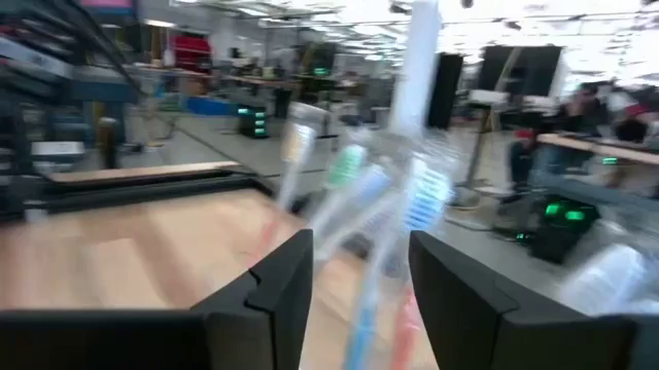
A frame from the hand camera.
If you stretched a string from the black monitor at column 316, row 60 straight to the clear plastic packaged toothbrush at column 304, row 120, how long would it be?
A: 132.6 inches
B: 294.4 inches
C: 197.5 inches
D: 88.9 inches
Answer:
C: 197.5 inches
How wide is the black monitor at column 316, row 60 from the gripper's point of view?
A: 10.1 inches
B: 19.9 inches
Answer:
B: 19.9 inches
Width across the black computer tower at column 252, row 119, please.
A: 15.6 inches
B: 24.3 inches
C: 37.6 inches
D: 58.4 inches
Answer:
A: 15.6 inches
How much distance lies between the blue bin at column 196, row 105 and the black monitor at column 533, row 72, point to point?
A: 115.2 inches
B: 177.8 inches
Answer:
B: 177.8 inches
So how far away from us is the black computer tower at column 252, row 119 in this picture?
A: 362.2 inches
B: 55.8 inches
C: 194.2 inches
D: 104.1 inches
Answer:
C: 194.2 inches
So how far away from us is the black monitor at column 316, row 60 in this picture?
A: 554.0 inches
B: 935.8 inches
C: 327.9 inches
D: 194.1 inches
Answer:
D: 194.1 inches
